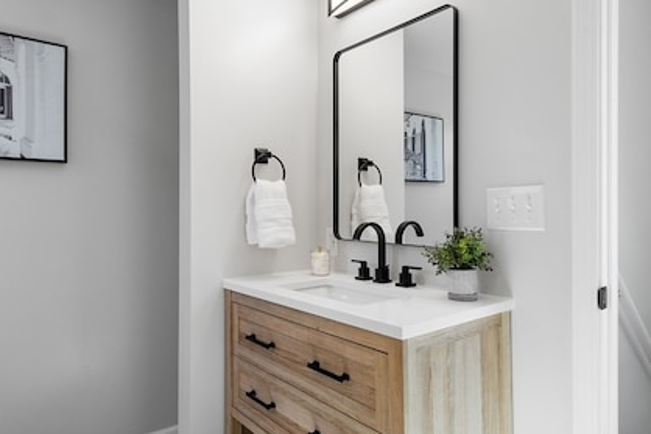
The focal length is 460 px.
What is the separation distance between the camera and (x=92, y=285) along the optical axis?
6.94ft

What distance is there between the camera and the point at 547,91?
1351mm

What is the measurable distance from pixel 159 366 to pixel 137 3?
1.82 meters

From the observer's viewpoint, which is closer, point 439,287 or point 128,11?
point 439,287

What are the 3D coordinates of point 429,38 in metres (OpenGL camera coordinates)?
(0.38, 0.65, -1.65)

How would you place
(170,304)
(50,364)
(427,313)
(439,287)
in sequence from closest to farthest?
1. (427,313)
2. (439,287)
3. (50,364)
4. (170,304)

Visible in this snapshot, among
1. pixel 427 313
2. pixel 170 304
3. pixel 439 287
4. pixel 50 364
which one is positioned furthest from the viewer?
pixel 170 304

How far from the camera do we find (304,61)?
2119 mm

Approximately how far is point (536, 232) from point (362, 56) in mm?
1014

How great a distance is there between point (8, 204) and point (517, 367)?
2.02 metres

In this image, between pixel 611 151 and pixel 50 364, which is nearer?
pixel 611 151

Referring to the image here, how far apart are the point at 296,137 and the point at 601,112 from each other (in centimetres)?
122

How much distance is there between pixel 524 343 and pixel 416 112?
2.82ft

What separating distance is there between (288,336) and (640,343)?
179 cm

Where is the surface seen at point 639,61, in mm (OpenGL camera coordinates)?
(1682, 840, -2472)

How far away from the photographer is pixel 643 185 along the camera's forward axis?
99.6 inches

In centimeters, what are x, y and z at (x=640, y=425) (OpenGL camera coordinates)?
(154, -102, -234)

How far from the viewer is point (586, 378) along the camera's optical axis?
1.30m

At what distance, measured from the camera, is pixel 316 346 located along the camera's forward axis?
1415 millimetres

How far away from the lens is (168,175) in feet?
7.68

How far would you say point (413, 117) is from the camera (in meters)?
1.71

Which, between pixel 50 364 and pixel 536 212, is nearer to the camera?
pixel 536 212

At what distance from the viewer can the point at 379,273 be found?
1.81 metres
